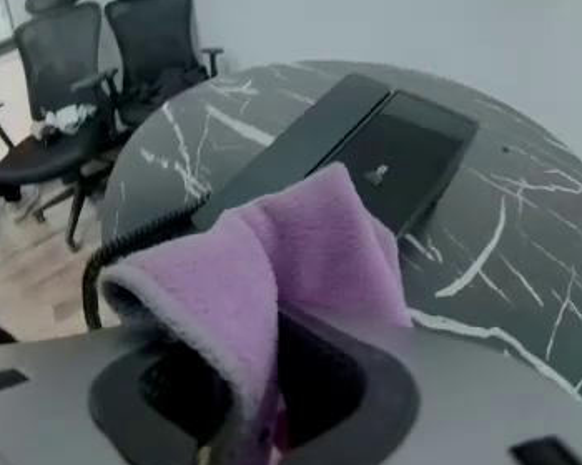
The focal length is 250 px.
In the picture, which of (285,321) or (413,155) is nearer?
(285,321)

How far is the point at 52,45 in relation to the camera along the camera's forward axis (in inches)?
25.76

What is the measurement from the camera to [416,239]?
213mm

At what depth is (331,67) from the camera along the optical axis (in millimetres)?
528

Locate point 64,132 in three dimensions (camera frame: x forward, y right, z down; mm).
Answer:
(775, -989, -396)

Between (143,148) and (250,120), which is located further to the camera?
(250,120)

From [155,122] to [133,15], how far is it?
1290mm

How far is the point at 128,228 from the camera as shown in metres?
0.197

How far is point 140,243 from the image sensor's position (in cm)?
18.1

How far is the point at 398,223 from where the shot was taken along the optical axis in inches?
5.75

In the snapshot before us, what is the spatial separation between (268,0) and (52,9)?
42.59 inches

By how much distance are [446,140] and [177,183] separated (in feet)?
0.791

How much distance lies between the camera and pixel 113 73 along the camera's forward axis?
0.812m

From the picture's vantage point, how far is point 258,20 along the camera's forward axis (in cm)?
83.3

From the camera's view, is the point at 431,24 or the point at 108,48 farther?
the point at 108,48

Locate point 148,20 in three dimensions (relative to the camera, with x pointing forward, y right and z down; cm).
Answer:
(92.1, -76.3, -113.3)

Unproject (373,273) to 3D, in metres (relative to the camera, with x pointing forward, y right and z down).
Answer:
(0.101, 0.033, 0.017)

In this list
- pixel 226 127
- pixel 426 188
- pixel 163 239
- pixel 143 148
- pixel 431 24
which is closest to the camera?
pixel 426 188

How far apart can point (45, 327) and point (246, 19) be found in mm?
1596

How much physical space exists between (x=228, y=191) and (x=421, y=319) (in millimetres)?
164

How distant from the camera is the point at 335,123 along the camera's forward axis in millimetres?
175

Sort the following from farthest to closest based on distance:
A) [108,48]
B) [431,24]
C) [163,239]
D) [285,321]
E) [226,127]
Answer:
1. [108,48]
2. [431,24]
3. [226,127]
4. [163,239]
5. [285,321]

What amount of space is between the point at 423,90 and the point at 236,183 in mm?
495
